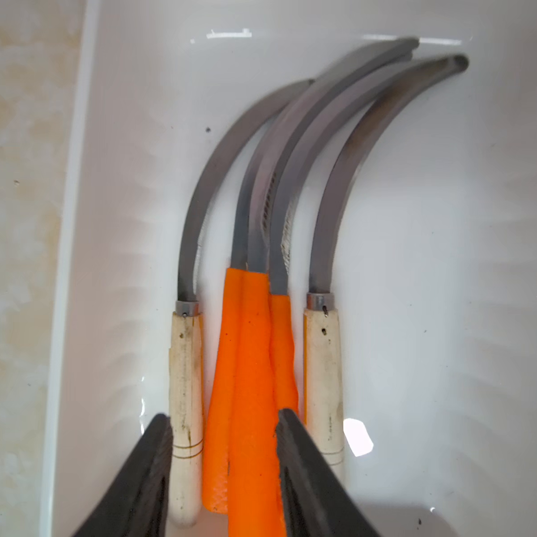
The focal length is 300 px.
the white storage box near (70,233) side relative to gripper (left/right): Left.
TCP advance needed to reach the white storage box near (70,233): 0.08 m.
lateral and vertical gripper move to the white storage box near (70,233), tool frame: 0.08 m to the left and 0.03 m up.
